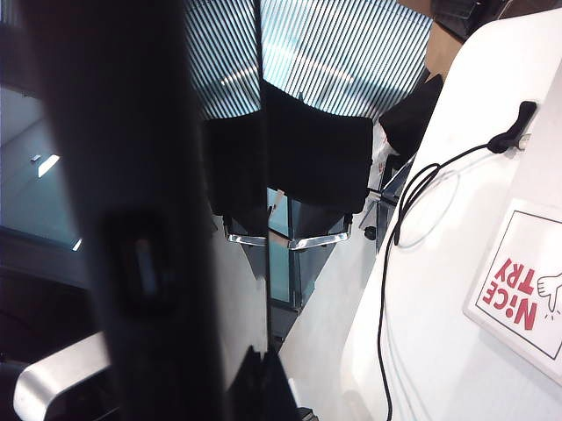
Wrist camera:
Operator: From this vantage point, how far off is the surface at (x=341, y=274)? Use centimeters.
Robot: approximately 218.4 centimeters
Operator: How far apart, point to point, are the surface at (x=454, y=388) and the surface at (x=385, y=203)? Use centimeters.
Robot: approximately 146.9 centimeters
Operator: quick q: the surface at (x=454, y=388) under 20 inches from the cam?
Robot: yep
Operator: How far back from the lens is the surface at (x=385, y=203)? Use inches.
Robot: approximately 69.0 inches
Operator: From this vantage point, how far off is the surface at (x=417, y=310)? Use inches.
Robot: approximately 15.9 inches
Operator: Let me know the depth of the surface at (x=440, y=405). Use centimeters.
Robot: approximately 33.4 centimeters
